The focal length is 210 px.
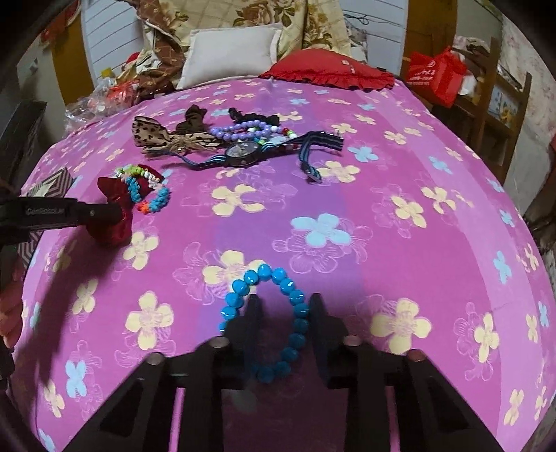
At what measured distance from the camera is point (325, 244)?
0.15 metres

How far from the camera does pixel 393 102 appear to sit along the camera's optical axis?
379 mm

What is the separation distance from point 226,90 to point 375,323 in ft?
1.88

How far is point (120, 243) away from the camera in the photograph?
15.9 centimetres

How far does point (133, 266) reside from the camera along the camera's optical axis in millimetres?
145

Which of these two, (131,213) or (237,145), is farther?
(237,145)

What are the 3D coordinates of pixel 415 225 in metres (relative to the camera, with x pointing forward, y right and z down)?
(0.163, 0.121, -0.019)

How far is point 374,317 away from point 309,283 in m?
0.05

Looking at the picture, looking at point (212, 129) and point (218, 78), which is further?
point (218, 78)

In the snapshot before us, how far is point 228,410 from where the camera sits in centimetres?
9.1

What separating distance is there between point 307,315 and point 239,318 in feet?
0.14

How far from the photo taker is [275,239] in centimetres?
15.7

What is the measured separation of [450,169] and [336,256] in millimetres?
251

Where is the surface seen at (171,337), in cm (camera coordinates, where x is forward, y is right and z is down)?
(11.6, -6.9, 5.8)

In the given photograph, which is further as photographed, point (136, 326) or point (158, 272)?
point (158, 272)

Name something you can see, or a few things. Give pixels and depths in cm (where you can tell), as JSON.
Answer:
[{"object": "red cushion", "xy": [330, 70], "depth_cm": 41.4}, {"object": "blue bead bracelet", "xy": [301, 299]}]

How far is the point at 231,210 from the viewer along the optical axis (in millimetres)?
175

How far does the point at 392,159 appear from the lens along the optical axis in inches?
8.71
